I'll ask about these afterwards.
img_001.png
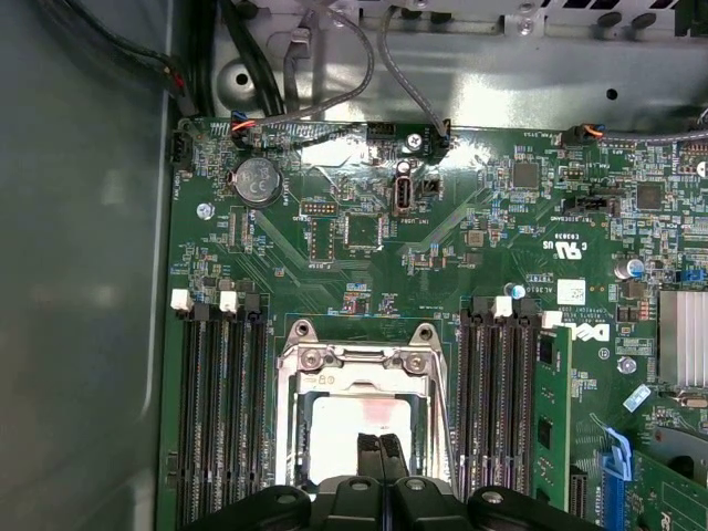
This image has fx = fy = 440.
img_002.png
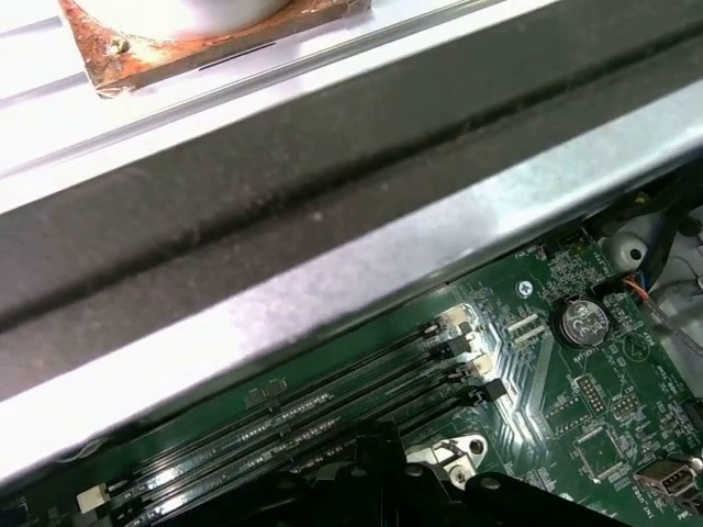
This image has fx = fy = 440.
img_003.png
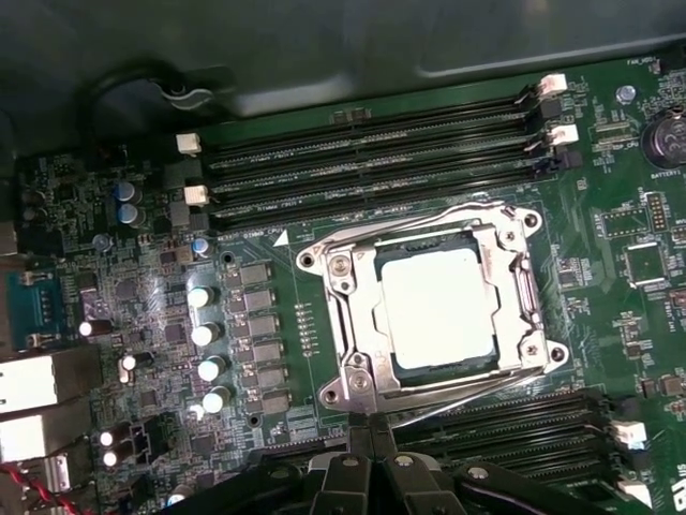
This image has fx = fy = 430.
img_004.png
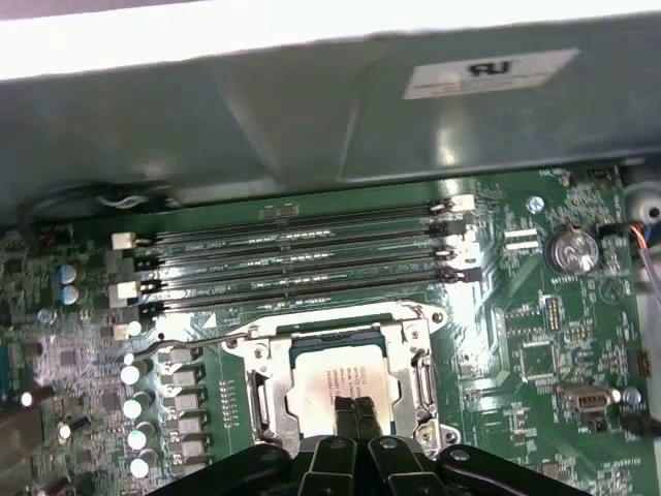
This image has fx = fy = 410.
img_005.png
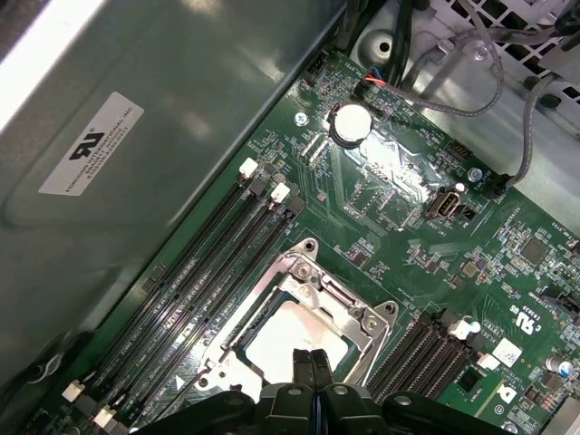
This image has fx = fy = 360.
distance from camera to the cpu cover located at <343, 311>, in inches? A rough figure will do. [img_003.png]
7 inches from the camera.
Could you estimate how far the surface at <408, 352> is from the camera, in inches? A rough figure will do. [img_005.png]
The depth is 8 inches.
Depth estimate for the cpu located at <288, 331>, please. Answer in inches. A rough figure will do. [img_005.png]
That's 7 inches.
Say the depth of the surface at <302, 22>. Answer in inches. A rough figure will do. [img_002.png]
Maybe 9 inches.
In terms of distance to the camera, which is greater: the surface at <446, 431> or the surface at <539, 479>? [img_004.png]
It's the surface at <446, 431>.
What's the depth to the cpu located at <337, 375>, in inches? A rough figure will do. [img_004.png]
Around 7 inches.
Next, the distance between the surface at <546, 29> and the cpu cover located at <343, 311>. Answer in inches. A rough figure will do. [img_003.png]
~5 inches
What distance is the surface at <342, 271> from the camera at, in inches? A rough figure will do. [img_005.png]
Maybe 8 inches.
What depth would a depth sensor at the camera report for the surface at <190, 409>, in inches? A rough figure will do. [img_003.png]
It's roughly 7 inches from the lens.
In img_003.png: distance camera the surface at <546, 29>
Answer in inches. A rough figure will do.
I'd estimate 6 inches.
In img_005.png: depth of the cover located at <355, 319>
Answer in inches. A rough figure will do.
I'd estimate 7 inches.
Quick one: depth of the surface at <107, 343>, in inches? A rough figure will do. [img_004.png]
7 inches.
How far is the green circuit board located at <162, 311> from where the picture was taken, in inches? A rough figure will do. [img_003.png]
Depth: 7 inches.
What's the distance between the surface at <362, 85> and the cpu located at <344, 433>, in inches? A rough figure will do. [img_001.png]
They're about 6 inches apart.
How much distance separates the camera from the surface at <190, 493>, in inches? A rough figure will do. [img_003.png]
Close to 7 inches.
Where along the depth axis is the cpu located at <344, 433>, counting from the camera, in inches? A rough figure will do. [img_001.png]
The cpu located at <344, 433> sits about 7 inches away.
